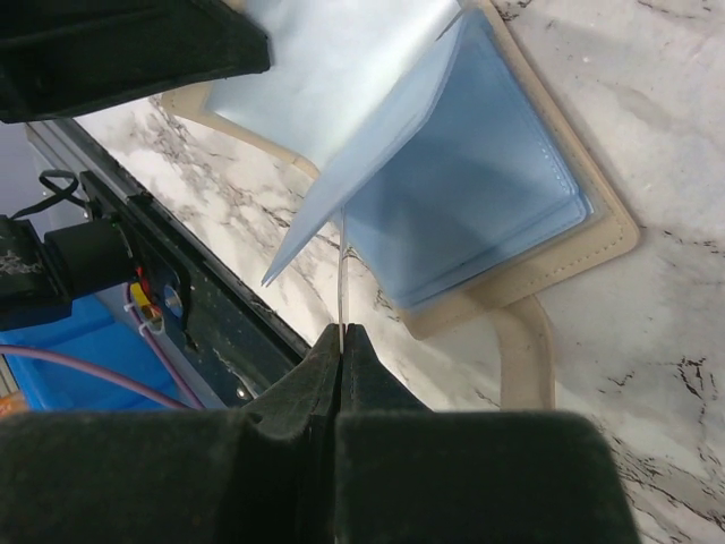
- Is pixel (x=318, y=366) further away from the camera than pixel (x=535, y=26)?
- no
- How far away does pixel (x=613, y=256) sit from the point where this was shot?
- 13.2 cm
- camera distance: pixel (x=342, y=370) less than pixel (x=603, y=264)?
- yes
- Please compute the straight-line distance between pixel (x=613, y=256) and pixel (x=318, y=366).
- 9.4 cm
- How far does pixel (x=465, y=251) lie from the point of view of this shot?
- 16.0 cm
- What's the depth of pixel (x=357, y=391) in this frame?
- 8.7 cm
